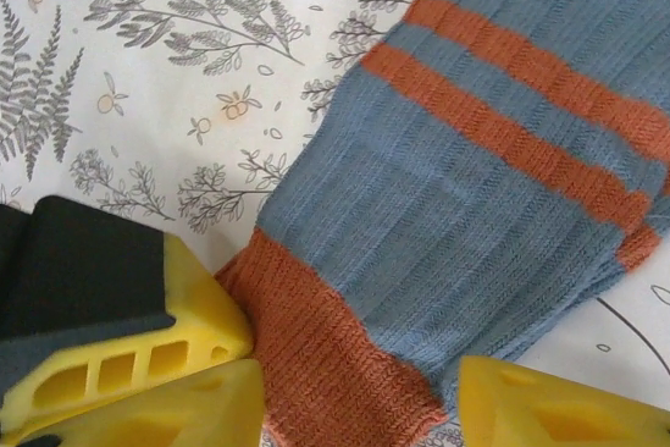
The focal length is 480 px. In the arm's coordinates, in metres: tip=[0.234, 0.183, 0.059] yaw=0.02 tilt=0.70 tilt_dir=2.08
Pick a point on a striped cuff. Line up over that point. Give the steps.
Striped cuff: at (349, 407)
Spot straight below the gripper: (409, 352)
Error right in the picture ≈ -0.017 m
Error up in the picture ≈ -0.015 m
Picture right, in the arm's axes = (cos(yaw), sin(yaw)) = (cos(0.02), sin(0.02)) = (1.000, 0.020)
Picture up, in the arm's axes = (-sin(yaw), cos(yaw)) = (-0.020, 1.000)
Move = error right × picture right + error up × picture up = -0.017 × (1.000, 0.020) + (-0.015) × (-0.020, 1.000) = (-0.017, -0.015) m
Goal = tip + move = (0.234, 0.183) + (-0.017, -0.015) = (0.217, 0.168) m
Distance to move = √((-0.017)² + (-0.015)²) = 0.023 m
Lined up to begin with (within 0.02 m)? 0.023 ≥ 0.02, so no
